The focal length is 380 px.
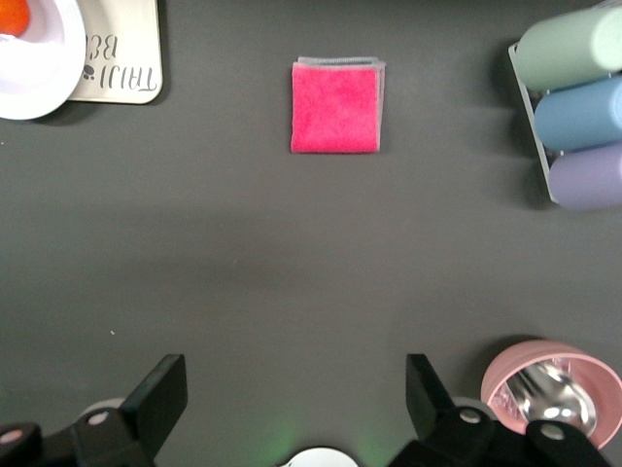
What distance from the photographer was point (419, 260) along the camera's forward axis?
0.57 meters

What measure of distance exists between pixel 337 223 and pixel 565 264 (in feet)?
1.15

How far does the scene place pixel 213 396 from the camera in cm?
66.5

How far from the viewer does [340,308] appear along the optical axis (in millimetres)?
605

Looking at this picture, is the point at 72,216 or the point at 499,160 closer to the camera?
the point at 499,160

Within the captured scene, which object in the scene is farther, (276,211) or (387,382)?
(387,382)

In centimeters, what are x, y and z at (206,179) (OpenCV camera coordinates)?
(-15.8, -8.2, 55.3)

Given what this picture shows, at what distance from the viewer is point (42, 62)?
1.677 ft

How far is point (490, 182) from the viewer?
21.09 inches

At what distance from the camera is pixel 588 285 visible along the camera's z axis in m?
0.57

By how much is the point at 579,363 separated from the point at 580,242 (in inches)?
7.13

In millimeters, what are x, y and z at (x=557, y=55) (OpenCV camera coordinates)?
(246, -181, 377)

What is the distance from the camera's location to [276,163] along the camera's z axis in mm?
542

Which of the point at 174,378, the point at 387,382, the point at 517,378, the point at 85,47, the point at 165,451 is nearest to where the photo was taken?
the point at 174,378

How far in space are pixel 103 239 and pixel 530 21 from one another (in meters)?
0.68

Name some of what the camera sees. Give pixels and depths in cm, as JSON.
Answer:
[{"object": "plate", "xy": [45, 67], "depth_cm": 51.2}]

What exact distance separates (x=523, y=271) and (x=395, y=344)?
229 millimetres

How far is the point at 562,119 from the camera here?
1.362 ft
